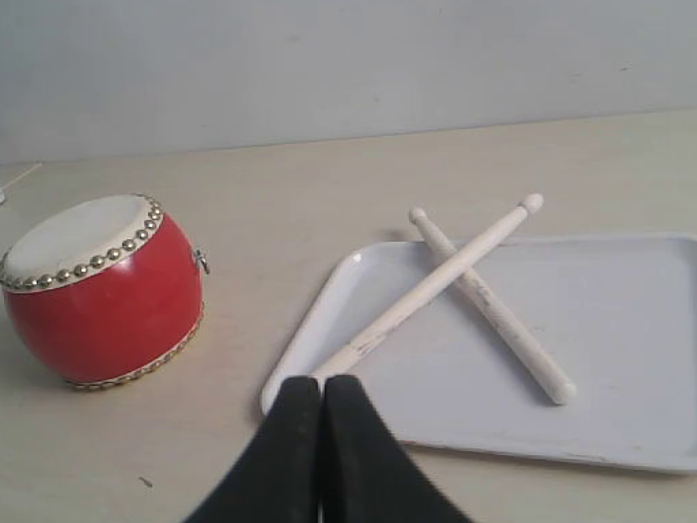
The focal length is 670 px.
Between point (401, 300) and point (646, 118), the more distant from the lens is point (646, 118).
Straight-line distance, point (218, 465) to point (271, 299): 16.2 cm.
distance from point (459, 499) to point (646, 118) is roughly 43.5 cm
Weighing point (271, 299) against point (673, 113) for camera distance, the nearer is point (271, 299).
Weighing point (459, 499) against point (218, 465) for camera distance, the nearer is point (459, 499).
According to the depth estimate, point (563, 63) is 62.5 cm from the camera.
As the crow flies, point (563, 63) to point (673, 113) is 10.7 cm.
